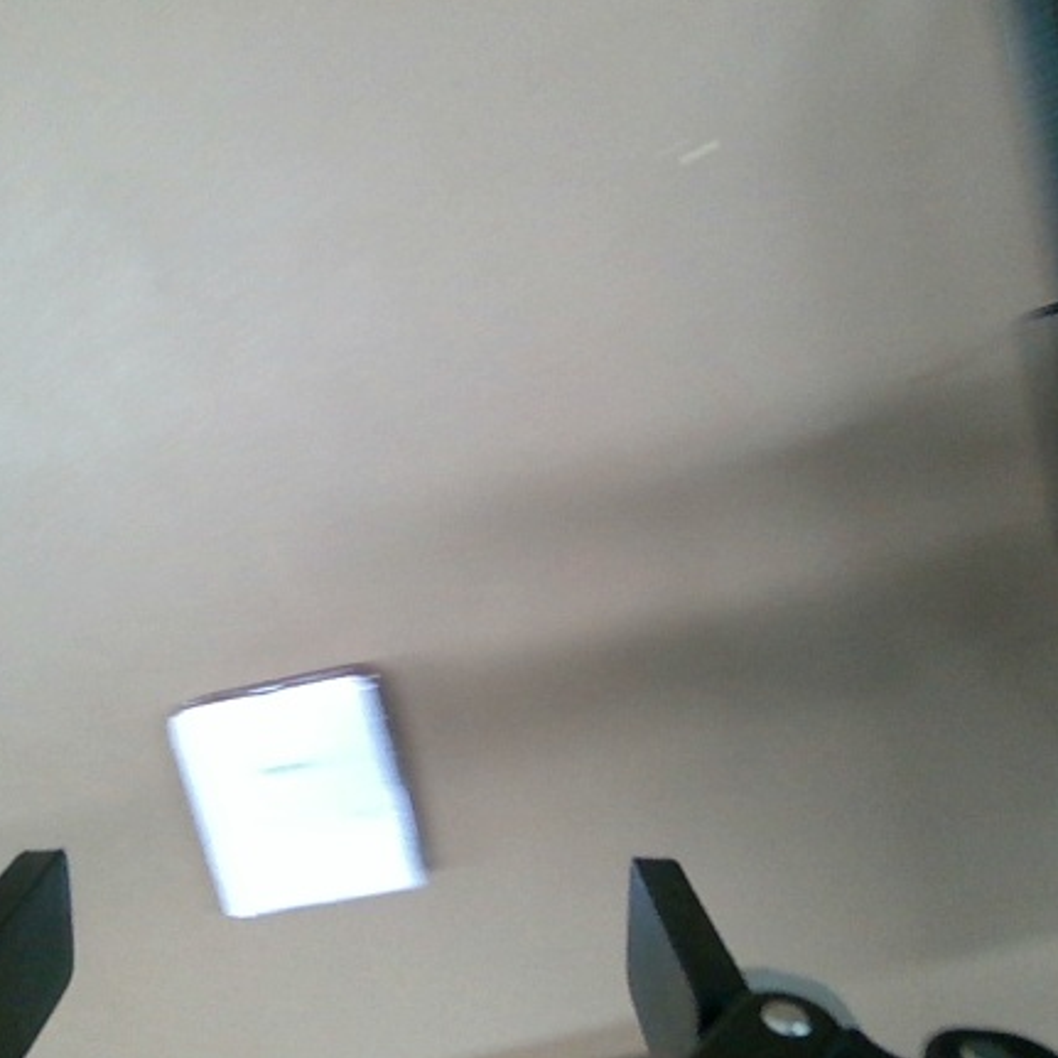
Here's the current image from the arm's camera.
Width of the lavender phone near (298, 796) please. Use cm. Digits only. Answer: 8.4
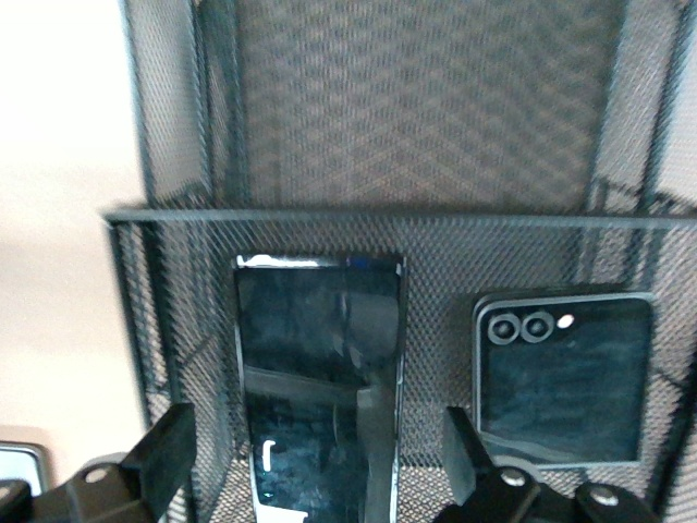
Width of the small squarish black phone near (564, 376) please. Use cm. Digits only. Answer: 7.8
